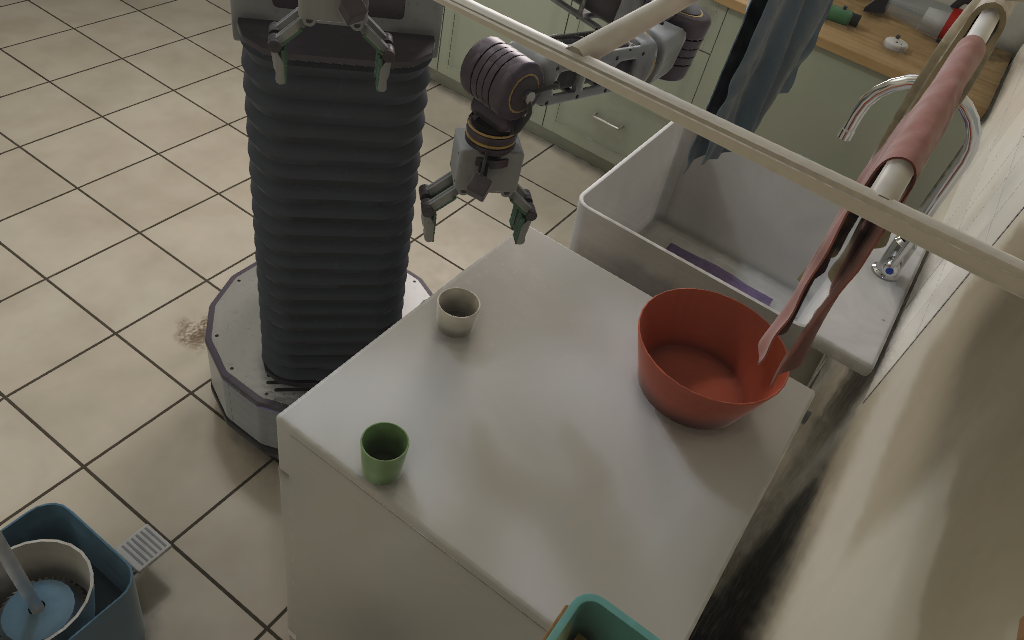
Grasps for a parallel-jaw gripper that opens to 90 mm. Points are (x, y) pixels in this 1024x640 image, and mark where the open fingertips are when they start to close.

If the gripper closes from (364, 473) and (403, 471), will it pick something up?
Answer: No

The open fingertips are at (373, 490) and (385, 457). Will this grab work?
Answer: Yes

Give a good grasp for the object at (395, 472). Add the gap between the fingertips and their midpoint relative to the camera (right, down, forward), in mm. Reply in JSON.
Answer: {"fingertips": [[351, 474], [415, 471]], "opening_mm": 78, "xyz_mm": [-157, 188, 930]}

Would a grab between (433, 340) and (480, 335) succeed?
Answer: No

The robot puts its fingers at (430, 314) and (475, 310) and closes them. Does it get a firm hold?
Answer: No

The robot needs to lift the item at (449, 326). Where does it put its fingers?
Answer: [[430, 325], [480, 331]]

